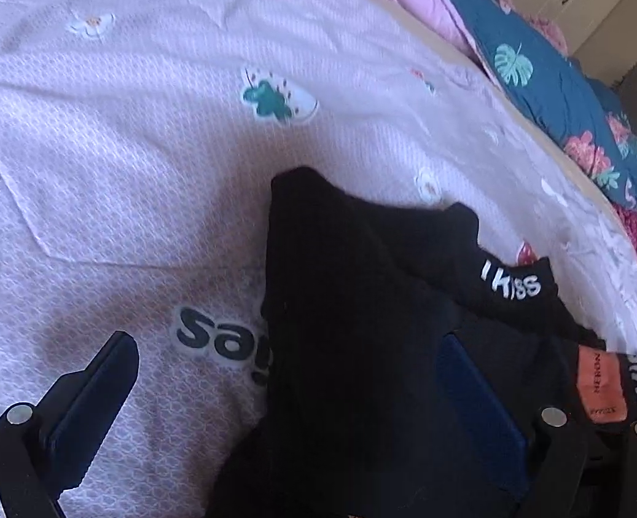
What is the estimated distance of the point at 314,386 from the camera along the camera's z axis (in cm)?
14.2

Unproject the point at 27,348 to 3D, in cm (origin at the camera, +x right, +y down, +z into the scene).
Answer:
(-10.3, 3.4, 10.3)

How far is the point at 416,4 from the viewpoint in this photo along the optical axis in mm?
797

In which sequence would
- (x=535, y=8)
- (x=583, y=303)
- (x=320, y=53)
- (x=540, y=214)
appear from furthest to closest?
(x=535, y=8) → (x=540, y=214) → (x=583, y=303) → (x=320, y=53)

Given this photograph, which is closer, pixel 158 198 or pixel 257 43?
pixel 158 198

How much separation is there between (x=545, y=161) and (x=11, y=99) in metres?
0.693

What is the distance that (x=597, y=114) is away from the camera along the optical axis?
31.75 inches

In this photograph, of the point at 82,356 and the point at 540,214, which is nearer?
the point at 82,356

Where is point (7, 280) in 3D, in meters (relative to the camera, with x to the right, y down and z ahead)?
(-0.118, 0.011, 0.109)

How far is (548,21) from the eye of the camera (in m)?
1.039

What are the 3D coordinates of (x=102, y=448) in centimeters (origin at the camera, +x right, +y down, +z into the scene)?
(-7.3, 6.8, 10.4)

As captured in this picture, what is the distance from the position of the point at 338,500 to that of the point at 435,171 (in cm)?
27.3

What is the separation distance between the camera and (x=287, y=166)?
0.219m

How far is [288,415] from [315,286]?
0.183 feet

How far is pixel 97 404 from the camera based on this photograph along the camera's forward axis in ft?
0.254

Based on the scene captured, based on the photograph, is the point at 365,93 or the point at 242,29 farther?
the point at 365,93

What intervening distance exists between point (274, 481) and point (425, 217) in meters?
0.197

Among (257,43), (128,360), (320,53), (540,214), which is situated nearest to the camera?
(128,360)

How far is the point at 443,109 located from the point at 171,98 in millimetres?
349

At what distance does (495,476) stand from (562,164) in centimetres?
96.8

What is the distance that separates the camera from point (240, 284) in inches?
6.72

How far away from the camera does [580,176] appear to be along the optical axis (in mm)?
869

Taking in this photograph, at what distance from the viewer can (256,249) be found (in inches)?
7.28
